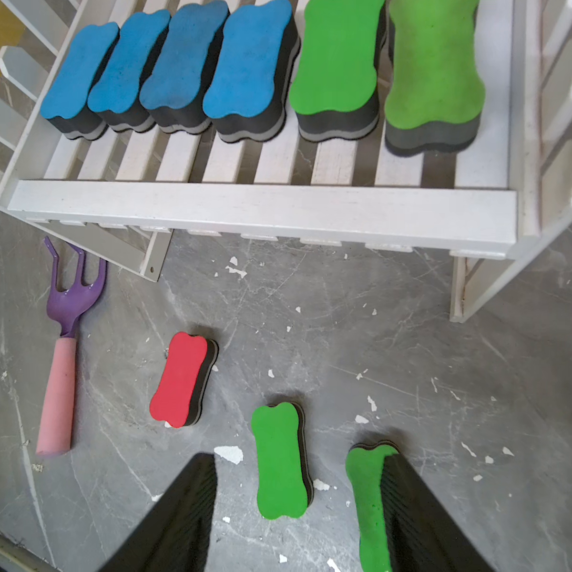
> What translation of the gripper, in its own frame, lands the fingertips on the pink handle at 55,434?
219 millimetres to the left / 155 millimetres down / 143 millimetres forward
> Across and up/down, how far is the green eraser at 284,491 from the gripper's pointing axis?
7 millimetres to the left / 136 millimetres down
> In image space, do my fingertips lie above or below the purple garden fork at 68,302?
below
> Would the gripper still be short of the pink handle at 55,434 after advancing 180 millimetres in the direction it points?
nope
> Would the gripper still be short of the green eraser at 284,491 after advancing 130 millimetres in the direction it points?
nope
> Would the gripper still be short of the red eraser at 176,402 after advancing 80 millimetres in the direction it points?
yep
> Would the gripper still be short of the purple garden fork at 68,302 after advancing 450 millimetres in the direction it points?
nope
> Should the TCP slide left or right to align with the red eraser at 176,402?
left
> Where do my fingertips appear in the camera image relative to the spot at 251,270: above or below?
below
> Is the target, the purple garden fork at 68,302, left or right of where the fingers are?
left
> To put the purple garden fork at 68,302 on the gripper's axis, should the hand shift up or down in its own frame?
down
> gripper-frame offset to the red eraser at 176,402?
98 millimetres to the left / 111 millimetres down / 137 millimetres forward
